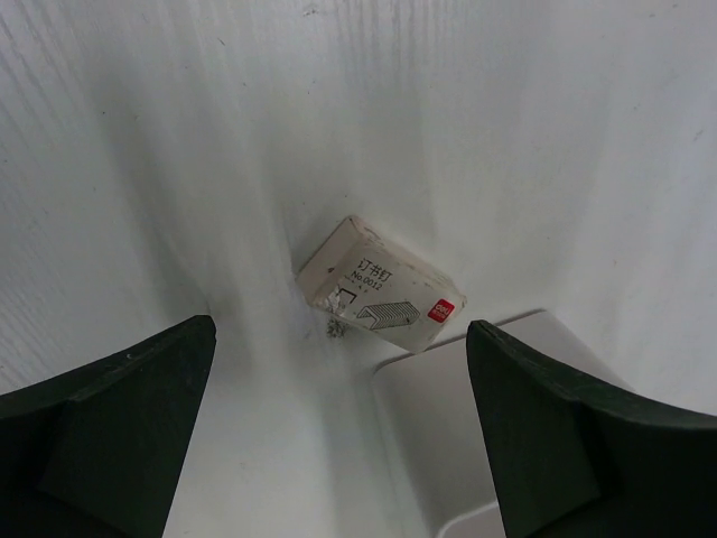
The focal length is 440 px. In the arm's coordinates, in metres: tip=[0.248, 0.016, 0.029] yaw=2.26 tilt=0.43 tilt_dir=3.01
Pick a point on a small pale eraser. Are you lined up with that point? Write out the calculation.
Small pale eraser: pixel (364, 279)
Spot straight below the gripper: (338, 325)
Error right in the image ≈ 0.009 m
Error up in the image ≈ 0.017 m
Image right, in the arm's axes = (cos(yaw), sin(yaw)) = (cos(2.26), sin(2.26)) = (-0.636, 0.772)
Image up, in the arm's axes = (-sin(yaw), cos(yaw)) = (-0.772, -0.636)
Move = error right * image right + error up * image up = 0.009 * (-0.636, 0.772) + 0.017 * (-0.772, -0.636) = (-0.019, -0.004) m
New position = tip + move = (0.248, 0.016) + (-0.019, -0.004) = (0.229, 0.012) m
Distance to move = sqrt((-0.019)^2 + (-0.004)^2) = 0.019 m
Lined up (within 0.02 m)? 0.019 < 0.02, so yes
